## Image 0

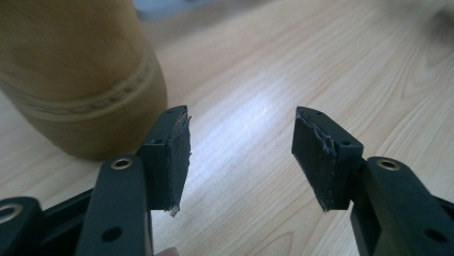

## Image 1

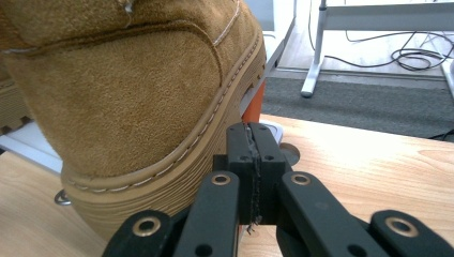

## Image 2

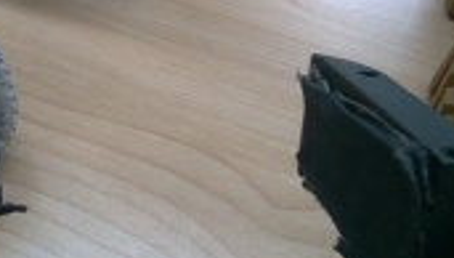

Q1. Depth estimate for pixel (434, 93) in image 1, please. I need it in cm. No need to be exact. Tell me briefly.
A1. Roughly 127 cm from the viewpoint.

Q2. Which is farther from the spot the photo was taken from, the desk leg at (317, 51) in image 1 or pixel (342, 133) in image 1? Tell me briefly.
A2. The desk leg at (317, 51) in image 1.

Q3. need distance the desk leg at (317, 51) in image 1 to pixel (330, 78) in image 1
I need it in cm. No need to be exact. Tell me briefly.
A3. Estimated: 20 cm.

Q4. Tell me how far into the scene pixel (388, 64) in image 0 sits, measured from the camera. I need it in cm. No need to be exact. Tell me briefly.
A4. It's 25 cm away.

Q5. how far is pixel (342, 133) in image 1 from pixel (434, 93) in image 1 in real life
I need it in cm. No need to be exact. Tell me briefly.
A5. About 132 cm, straight-line.

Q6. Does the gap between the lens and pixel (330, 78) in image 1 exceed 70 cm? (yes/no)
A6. yes

